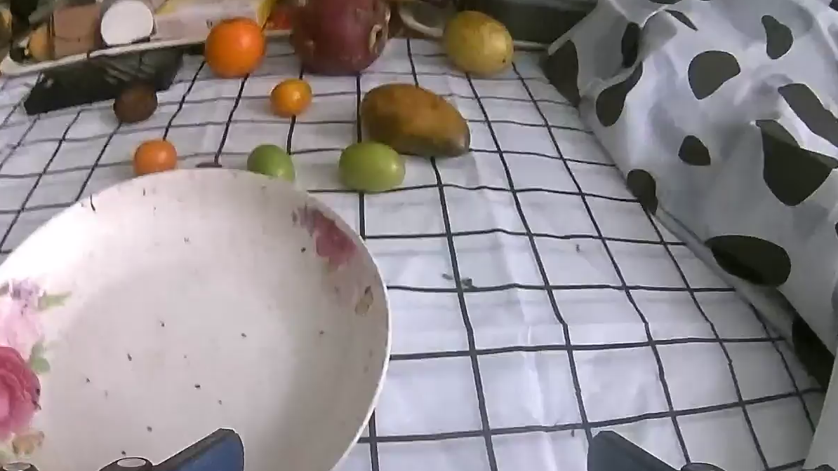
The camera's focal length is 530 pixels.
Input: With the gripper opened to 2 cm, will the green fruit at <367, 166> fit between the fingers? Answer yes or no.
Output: no
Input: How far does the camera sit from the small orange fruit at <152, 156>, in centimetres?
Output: approximately 28.6 cm
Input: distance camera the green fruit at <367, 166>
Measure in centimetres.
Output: approximately 28.9 cm
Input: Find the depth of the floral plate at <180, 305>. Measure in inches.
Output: approximately 9.1 in
